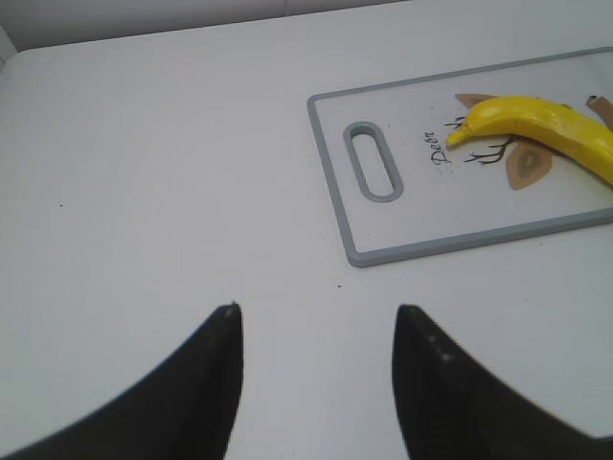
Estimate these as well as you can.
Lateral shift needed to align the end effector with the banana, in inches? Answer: 9.2 inches to the right
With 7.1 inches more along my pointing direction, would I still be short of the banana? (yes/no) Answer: Yes
